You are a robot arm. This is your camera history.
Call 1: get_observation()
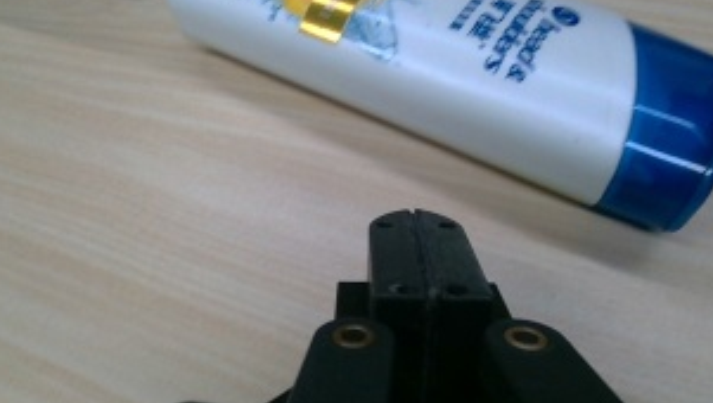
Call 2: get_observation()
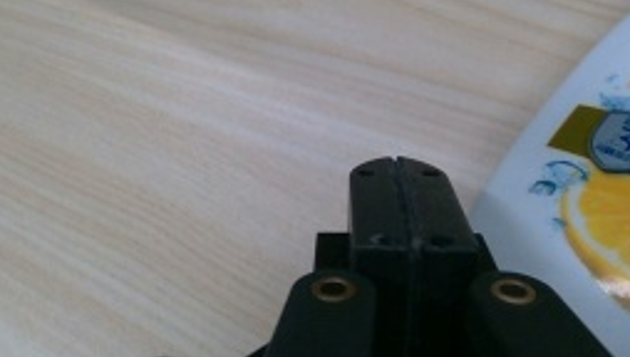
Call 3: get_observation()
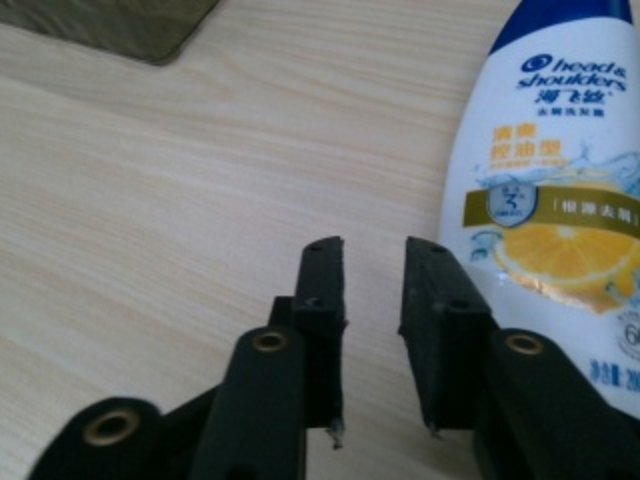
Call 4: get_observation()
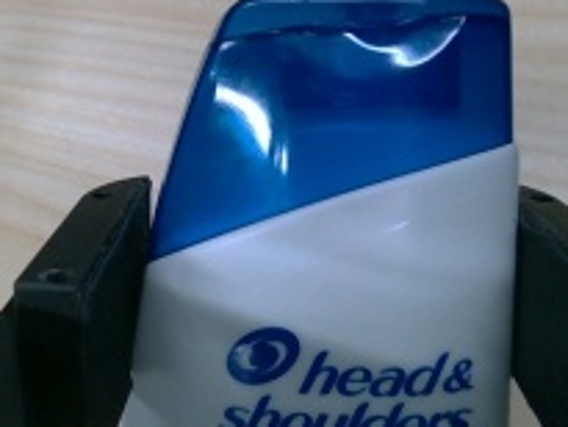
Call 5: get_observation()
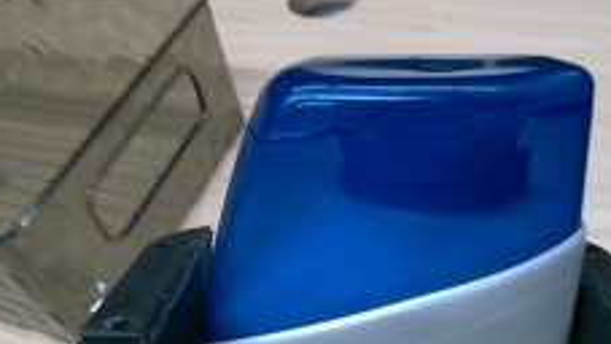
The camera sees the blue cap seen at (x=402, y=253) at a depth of 7 cm.
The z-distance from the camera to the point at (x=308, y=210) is 7 cm.
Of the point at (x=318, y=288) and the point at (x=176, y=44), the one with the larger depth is the point at (x=176, y=44).
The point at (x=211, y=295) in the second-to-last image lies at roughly 8 cm from the camera.
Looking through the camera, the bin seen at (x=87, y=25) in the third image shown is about 21 cm away.
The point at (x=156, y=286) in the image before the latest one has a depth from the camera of 9 cm.
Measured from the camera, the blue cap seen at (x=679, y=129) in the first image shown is 12 cm away.
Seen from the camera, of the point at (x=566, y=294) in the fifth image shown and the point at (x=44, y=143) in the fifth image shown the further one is the point at (x=44, y=143) in the fifth image shown.
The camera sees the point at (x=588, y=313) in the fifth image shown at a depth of 8 cm.
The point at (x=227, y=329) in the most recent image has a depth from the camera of 8 cm.
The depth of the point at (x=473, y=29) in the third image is 21 cm.
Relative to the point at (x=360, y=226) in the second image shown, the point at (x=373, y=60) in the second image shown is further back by 8 cm.
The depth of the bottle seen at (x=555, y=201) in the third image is 12 cm.
